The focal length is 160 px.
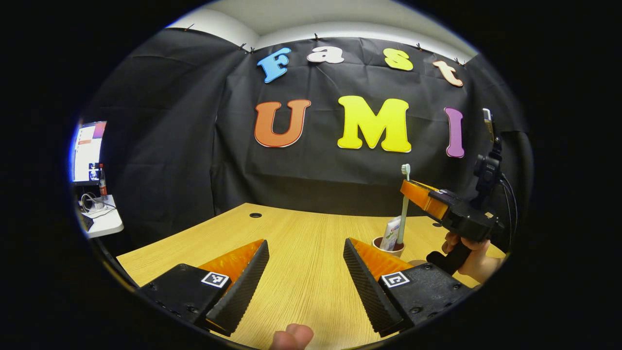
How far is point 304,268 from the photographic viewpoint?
33.2 centimetres

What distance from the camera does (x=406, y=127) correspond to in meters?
0.613

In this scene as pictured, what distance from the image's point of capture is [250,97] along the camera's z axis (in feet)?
2.421

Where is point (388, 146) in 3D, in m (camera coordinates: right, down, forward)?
(0.367, -0.173, 0.648)

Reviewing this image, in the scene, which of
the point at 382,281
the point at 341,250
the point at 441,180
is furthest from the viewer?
the point at 441,180

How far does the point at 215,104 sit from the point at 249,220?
73.5 cm

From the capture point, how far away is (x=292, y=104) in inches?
28.36

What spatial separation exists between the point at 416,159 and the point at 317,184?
0.506m

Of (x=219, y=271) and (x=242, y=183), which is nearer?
(x=219, y=271)

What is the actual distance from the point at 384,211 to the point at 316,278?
0.554 m

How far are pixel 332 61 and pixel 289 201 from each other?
0.948 m

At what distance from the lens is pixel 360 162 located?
681 mm

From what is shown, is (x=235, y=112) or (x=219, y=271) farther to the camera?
(x=235, y=112)

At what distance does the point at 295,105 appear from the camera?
0.719m

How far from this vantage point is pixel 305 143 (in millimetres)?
722

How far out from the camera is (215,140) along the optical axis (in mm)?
720

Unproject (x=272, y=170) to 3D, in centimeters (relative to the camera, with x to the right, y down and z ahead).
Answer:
(-18.2, -4.4, 75.5)
